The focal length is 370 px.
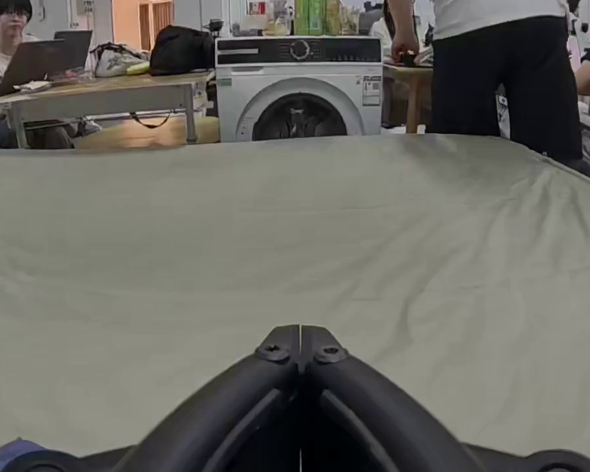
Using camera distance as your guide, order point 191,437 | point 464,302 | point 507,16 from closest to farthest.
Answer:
point 191,437 < point 464,302 < point 507,16

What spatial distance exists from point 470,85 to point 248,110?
0.740m

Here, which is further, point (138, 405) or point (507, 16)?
point (507, 16)

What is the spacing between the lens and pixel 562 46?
0.758 metres

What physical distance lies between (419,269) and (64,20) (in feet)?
20.801

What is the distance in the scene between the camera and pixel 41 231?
0.497 m

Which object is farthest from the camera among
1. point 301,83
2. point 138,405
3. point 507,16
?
point 301,83

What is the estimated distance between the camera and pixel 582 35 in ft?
8.777

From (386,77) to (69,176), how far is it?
3.468 ft

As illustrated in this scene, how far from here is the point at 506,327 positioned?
32.4cm

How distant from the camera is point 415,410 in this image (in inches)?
2.80

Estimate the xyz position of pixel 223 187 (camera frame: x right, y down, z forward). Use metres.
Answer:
(-0.130, -0.086, 0.662)

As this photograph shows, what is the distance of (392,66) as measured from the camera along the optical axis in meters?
1.157

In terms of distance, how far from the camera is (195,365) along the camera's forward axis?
1.010ft

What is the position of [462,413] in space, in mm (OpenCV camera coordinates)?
(125, 142, 252)

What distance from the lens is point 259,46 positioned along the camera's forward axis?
1.120 metres

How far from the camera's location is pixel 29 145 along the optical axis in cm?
131.0

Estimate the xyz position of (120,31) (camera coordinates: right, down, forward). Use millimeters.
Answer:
(-3050, -3381, 5248)

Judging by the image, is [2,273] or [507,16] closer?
[2,273]

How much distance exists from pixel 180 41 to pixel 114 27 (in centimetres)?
553.1

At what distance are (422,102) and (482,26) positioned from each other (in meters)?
0.458

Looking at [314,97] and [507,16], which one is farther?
[314,97]

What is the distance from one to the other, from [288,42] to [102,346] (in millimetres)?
1103
